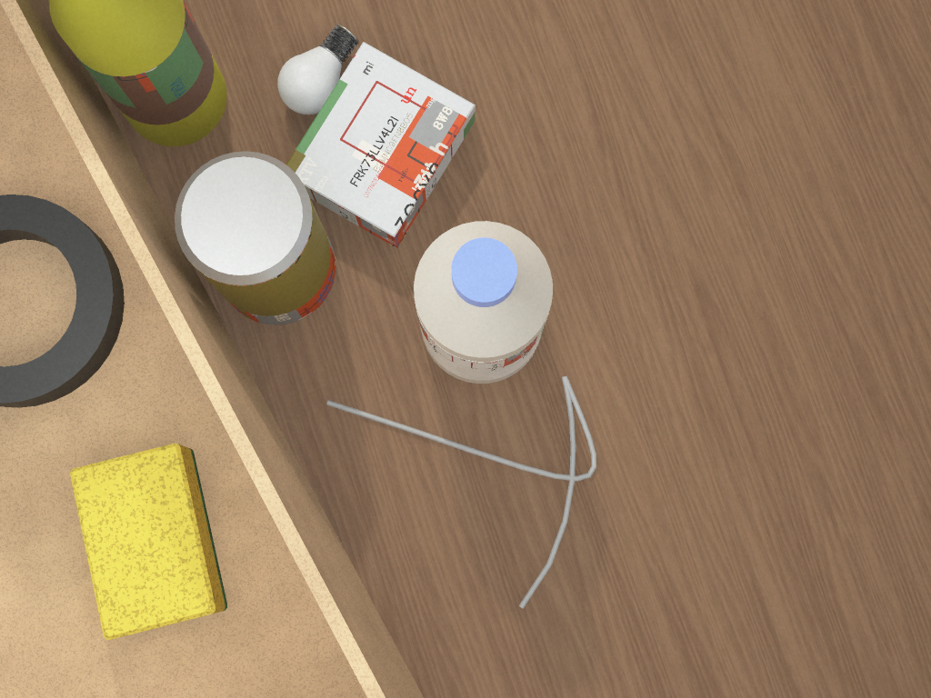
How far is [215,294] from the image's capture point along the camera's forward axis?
2.470ft

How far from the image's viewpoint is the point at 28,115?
76.5cm

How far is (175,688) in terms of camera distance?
0.718 metres

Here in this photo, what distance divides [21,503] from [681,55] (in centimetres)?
45.1

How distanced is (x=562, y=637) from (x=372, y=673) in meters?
0.193

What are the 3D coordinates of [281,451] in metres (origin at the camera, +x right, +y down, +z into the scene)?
(-0.094, 0.052, 0.681)

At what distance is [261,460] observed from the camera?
0.575 meters

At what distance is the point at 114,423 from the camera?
0.739m

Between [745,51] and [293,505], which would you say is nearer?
[293,505]

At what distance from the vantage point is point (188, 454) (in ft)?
2.359

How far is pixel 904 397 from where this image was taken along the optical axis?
743mm

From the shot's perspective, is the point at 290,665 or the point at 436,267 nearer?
the point at 436,267

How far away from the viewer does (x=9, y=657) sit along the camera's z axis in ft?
2.363

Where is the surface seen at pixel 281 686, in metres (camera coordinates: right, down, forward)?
(-0.099, 0.182, 0.718)

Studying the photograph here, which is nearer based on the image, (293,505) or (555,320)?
(293,505)

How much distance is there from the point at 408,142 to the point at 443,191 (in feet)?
0.131

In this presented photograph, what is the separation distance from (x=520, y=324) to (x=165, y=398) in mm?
224
